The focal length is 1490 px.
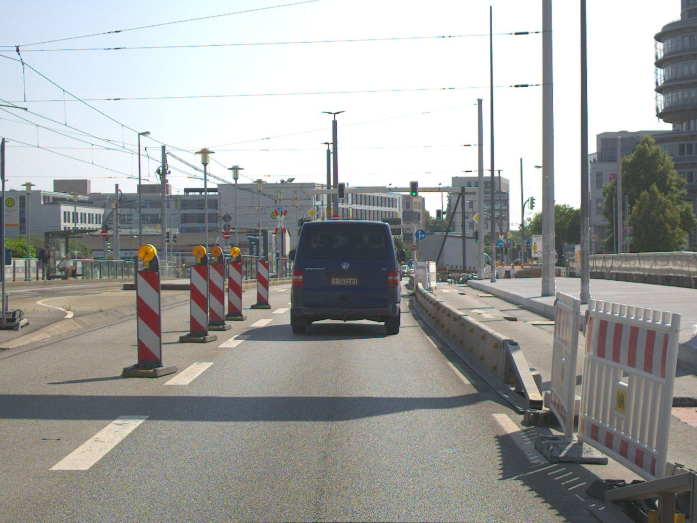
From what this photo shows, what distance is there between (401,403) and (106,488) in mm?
5355

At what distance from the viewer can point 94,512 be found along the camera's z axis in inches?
328

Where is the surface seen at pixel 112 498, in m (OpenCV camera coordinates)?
(-1.40, 1.39, 8.83)

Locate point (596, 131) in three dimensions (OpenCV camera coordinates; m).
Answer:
(5.74, -2.99, 34.50)

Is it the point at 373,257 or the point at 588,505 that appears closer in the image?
the point at 588,505

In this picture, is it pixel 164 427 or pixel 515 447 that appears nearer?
pixel 515 447

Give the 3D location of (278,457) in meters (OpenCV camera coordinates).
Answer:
(-0.49, 1.35, 10.37)

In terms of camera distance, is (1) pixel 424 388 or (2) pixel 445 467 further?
(1) pixel 424 388

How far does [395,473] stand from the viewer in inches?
385

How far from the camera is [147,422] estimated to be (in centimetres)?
1241

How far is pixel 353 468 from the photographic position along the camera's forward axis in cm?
993

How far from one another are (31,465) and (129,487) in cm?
114

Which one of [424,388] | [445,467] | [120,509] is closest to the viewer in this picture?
[120,509]

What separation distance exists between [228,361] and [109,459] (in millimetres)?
8436

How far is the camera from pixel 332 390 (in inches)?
598

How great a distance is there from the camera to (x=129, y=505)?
848 centimetres

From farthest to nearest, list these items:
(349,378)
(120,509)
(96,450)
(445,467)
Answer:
(349,378)
(96,450)
(445,467)
(120,509)

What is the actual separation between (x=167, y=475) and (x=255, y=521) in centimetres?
185

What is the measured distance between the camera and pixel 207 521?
805 cm

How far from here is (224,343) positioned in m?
22.3

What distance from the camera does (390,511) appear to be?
8.39 m

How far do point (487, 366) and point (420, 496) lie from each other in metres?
9.28

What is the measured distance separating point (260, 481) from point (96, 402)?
477 centimetres
